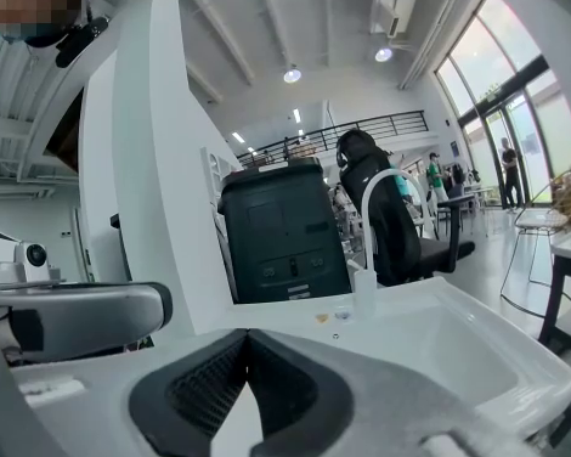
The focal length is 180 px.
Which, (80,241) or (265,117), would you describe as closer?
(80,241)

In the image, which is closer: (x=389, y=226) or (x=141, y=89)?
(x=141, y=89)

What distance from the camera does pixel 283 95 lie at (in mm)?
5310

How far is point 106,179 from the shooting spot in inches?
34.99

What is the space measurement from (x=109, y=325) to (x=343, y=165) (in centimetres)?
113.5

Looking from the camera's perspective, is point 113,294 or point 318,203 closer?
point 113,294

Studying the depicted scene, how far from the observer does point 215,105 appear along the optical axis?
506.0cm

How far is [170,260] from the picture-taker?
39.8cm

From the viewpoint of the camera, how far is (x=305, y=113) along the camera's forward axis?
18.961 feet

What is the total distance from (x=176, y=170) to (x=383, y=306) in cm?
69.1

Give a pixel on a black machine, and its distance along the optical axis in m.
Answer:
(283, 242), 0.827 m

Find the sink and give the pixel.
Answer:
[453, 344]

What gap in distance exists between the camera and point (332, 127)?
5745mm

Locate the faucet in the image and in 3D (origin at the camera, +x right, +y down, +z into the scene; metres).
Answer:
(366, 227), at (0.195, -0.002, 0.438)

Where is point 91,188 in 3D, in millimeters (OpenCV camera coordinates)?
(-1254, -285, 788)

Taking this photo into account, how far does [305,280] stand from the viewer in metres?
0.836

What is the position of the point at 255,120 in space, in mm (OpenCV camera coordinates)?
(-913, -3734, 5798)

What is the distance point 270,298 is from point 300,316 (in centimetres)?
34.7

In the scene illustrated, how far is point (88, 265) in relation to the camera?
2159mm

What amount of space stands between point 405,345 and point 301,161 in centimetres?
74.4
